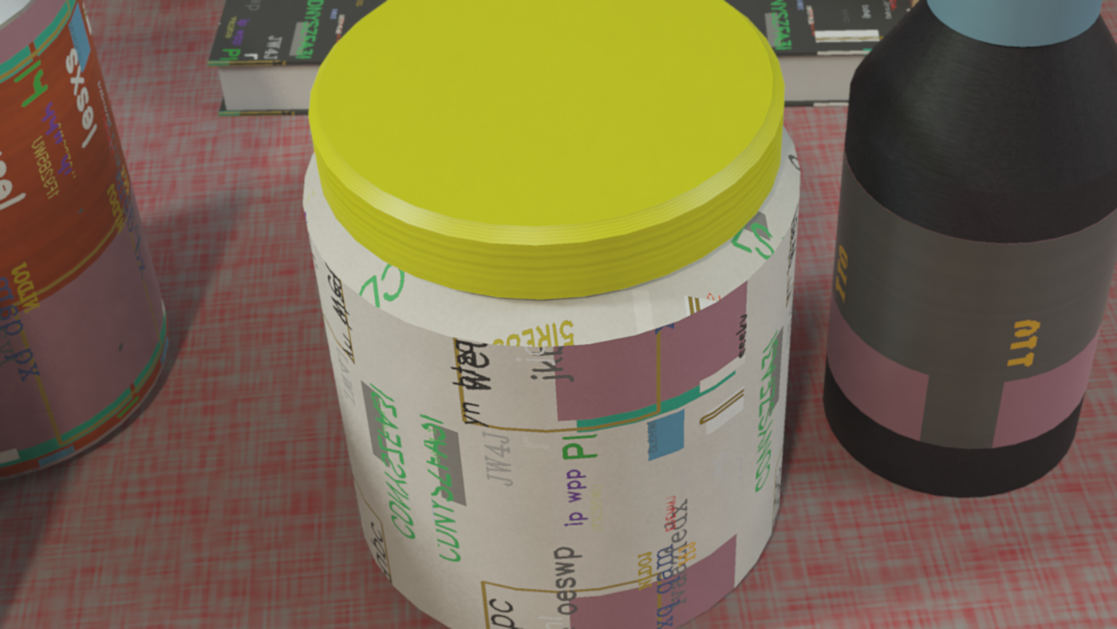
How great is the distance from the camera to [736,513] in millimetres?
325

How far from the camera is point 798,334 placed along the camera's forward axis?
0.40 meters

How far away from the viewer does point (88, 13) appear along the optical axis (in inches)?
19.89

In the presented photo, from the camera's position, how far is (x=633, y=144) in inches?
11.02

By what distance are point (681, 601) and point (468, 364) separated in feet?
0.25

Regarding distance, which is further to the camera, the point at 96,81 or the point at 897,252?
the point at 96,81

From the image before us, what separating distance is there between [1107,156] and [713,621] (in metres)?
0.11

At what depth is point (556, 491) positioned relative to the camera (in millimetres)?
300

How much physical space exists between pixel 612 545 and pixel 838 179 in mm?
158

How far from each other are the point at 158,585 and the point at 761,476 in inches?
4.82

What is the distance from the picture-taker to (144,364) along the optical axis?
1.257 ft

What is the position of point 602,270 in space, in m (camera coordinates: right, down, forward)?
(0.007, -0.007, 0.271)

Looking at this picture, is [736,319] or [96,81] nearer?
[736,319]

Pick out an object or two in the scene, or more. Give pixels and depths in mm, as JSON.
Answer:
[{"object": "jar", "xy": [558, 301], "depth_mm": 277}]

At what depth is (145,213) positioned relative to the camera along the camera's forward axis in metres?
0.44

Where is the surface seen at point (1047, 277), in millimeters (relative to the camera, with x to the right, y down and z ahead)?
(88, -7, 321)

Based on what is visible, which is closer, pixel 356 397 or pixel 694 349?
pixel 694 349

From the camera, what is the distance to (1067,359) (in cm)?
34.1
